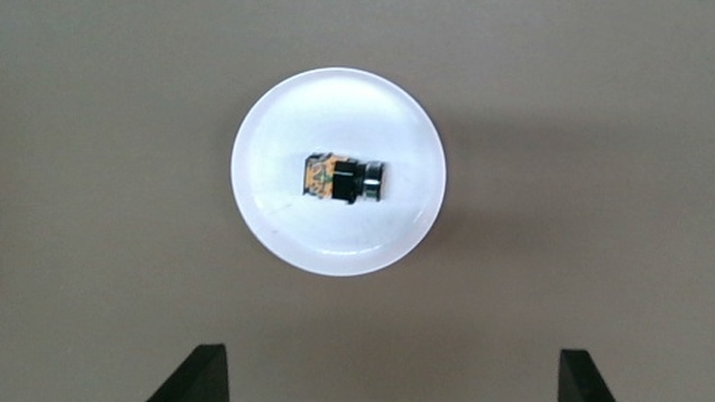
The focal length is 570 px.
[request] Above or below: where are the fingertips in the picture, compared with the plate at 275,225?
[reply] below
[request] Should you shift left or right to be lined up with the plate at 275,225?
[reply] left
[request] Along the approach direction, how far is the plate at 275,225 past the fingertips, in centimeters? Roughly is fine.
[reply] approx. 34 centimeters
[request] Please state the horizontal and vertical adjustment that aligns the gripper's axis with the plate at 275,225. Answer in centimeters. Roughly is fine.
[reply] left 13 centimeters / down 4 centimeters
